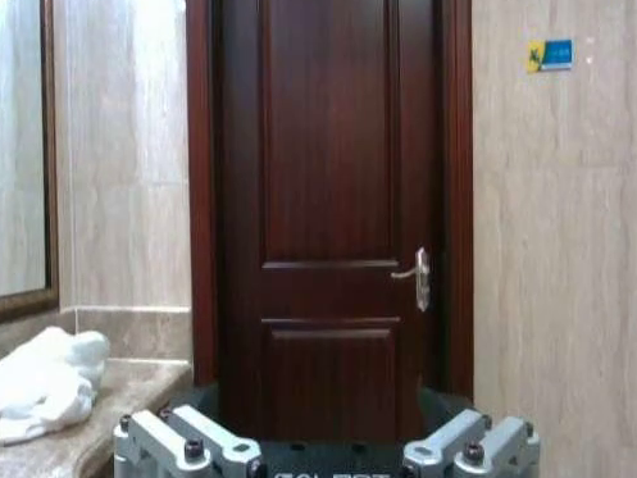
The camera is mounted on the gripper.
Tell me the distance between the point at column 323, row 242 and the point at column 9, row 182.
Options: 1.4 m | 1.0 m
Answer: 1.0 m
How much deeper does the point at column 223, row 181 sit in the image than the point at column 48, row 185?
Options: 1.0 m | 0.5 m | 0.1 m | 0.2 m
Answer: 0.2 m
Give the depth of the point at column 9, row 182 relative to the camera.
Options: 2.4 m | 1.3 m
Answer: 1.3 m
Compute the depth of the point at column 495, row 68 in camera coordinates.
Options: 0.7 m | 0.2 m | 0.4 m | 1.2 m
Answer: 1.2 m
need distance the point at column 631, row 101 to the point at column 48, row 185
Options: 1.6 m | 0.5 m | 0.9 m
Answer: 1.6 m
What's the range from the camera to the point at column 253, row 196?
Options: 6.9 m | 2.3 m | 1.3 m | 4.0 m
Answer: 1.3 m
